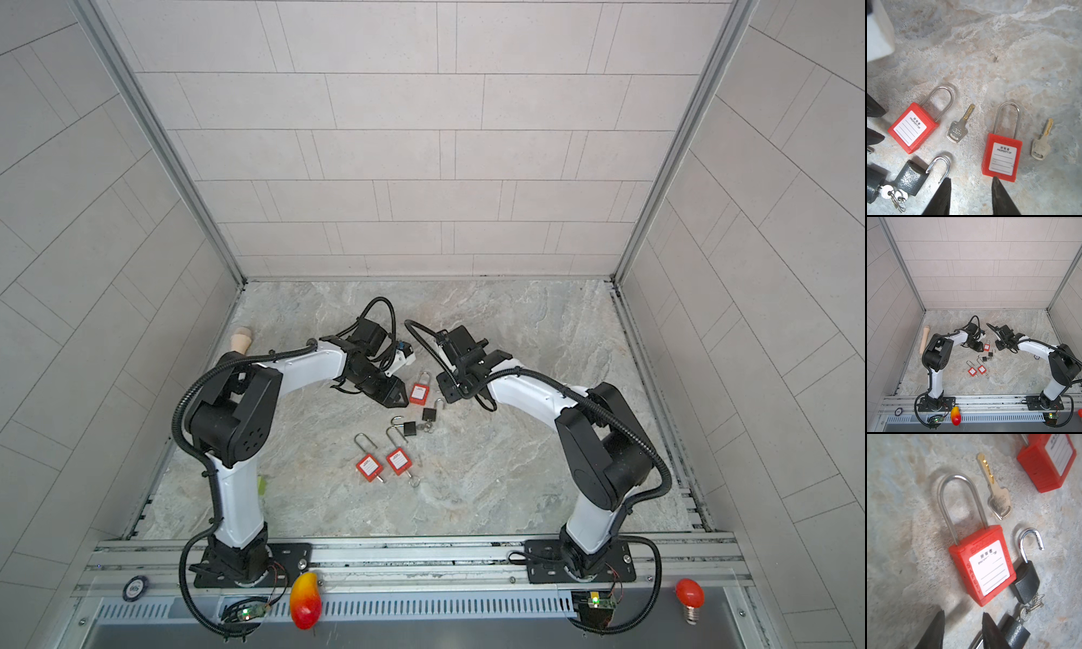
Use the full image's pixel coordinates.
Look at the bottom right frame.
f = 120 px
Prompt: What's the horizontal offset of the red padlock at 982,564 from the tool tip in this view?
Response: 1.5 centimeters to the right

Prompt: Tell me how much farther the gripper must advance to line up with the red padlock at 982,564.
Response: 0.9 centimeters

